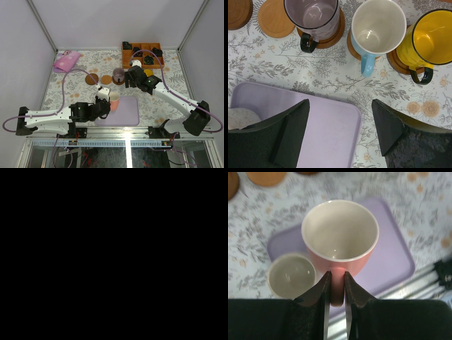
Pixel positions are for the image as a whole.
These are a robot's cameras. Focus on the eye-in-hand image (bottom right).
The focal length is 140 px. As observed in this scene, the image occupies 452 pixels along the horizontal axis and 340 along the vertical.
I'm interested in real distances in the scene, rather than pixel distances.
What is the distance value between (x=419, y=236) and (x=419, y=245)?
0.96 inches

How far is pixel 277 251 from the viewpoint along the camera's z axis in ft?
0.98

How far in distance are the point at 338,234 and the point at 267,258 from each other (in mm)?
194

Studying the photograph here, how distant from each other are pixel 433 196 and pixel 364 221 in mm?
338

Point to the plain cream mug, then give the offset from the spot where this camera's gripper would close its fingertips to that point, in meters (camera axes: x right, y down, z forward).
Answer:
(291, 274), offset (-0.102, 0.018, 0.144)

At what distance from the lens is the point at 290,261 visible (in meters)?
0.24

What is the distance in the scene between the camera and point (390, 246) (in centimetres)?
33.9

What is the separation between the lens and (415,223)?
14.12 inches

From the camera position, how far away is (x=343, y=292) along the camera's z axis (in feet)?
0.44

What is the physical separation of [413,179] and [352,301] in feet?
1.41

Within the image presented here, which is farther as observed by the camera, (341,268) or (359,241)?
(359,241)

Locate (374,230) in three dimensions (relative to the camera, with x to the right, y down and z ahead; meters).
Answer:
(0.037, -0.031, 0.150)

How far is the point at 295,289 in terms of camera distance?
286 mm

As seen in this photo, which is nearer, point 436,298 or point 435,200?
point 436,298

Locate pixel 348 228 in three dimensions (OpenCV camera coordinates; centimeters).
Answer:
(1.0, -4.0, 18.2)

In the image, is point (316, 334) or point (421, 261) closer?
point (316, 334)

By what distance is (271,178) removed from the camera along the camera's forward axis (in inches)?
12.19

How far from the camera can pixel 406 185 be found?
0.37 metres
